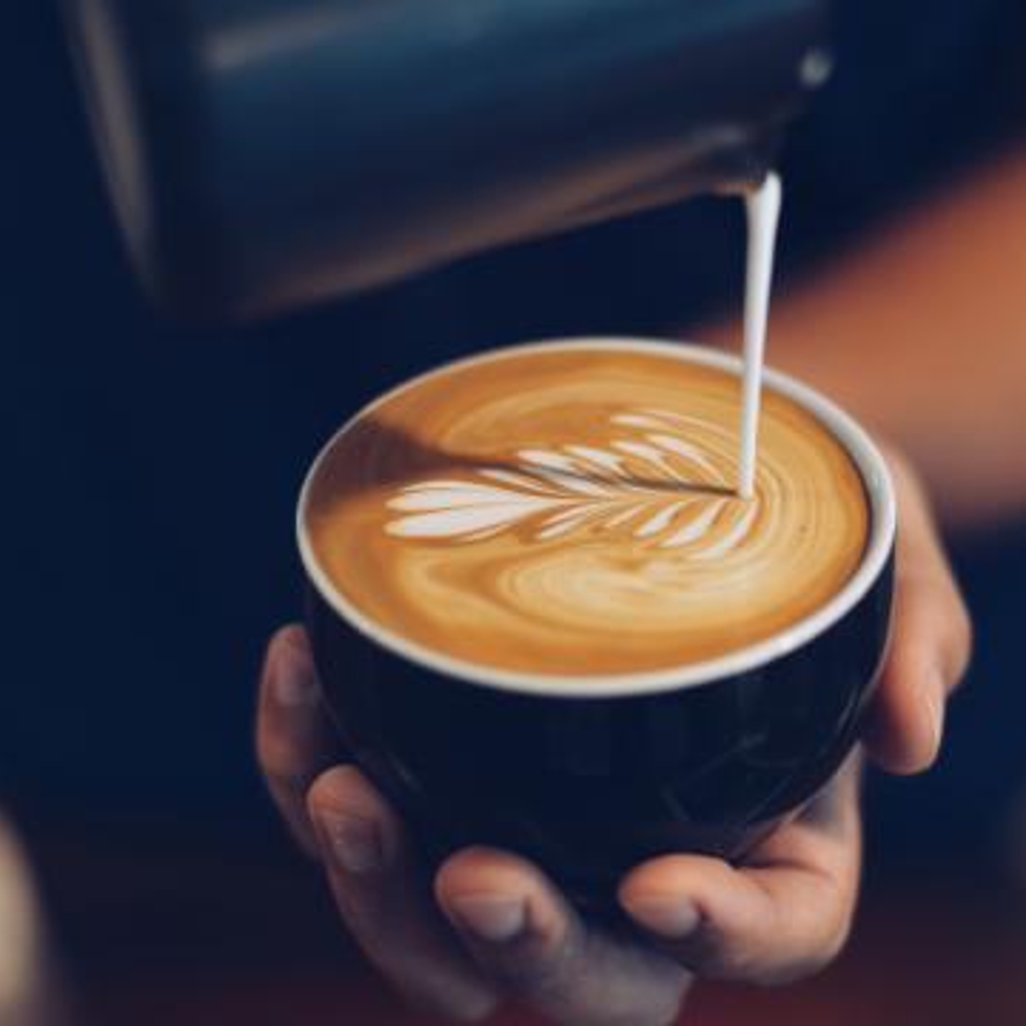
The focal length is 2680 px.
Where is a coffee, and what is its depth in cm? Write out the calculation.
Pixel: (582, 511)
Edges: (309, 511), (867, 517)
Size in the image = sqrt((867 - 309)^2 + (517 - 511)^2) = 558 px
Physical size ≈ 10.3 cm
Distance = focal length * physical size / size in the image = 2680 * 10.3 / 558 = 49.5 cm
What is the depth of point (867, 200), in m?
0.68
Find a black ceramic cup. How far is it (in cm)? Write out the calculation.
Pixel: (611, 728)
Edges: (360, 762), (879, 659)
Size in the image = sqrt((879 - 360)^2 + (762 - 659)^2) = 529 px
Physical size ≈ 9.0 cm
Distance = focal length * physical size / size in the image = 2680 * 9.0 / 529 = 45.6 cm
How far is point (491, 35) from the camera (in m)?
0.41
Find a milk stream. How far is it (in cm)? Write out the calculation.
Pixel: (756, 314)
Edges: (745, 497), (768, 175)
Size in the image = sqrt((768 - 745)^2 + (497 - 175)^2) = 323 px
Physical size ≈ 5.8 cm
Distance = focal length * physical size / size in the image = 2680 * 5.8 / 323 = 48.1 cm
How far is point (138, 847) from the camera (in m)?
0.71
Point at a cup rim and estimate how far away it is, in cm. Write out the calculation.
Pixel: (668, 674)
Edges: (314, 582), (896, 514)
Size in the image = sqrt((896 - 314)^2 + (582 - 514)^2) = 586 px
Physical size ≈ 10.2 cm
Distance = focal length * physical size / size in the image = 2680 * 10.2 / 586 = 46.6 cm
